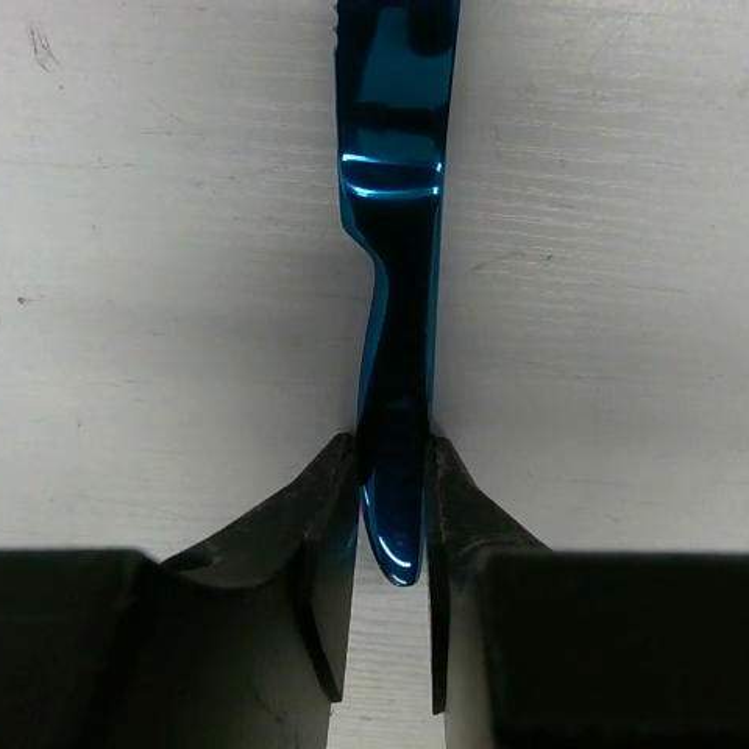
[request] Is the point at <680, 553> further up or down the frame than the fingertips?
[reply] Down.
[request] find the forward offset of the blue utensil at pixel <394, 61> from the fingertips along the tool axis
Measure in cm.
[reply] 2.0 centimeters.
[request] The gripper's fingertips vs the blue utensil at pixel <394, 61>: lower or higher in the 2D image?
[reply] Lower.
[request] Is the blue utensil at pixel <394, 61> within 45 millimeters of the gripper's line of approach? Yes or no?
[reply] No.
